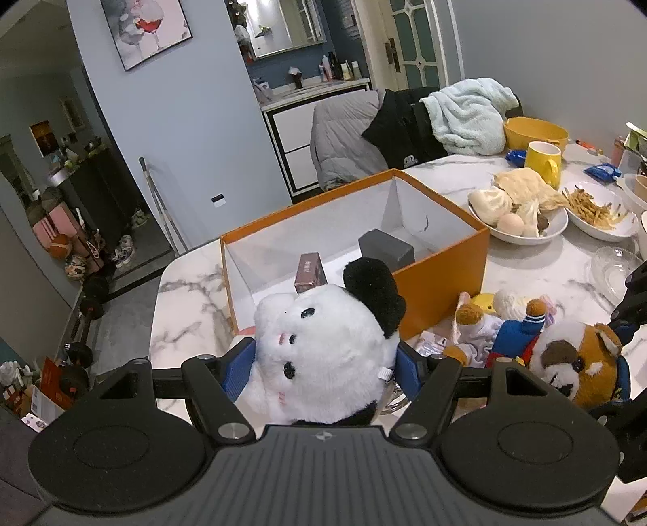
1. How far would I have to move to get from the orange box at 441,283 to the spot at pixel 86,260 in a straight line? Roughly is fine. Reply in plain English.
Straight-line distance, the orange box at 441,283 to the spot at pixel 86,260: 2.9 metres.
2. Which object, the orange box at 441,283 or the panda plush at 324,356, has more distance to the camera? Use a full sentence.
Between the orange box at 441,283 and the panda plush at 324,356, the greater distance from the camera belongs to the orange box.
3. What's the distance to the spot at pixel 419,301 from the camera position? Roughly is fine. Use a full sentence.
The scene depth at the spot at pixel 419,301 is 0.3 metres.
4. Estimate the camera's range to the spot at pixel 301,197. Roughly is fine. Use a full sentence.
The distance from the camera to the spot at pixel 301,197 comes out to 2.1 metres.
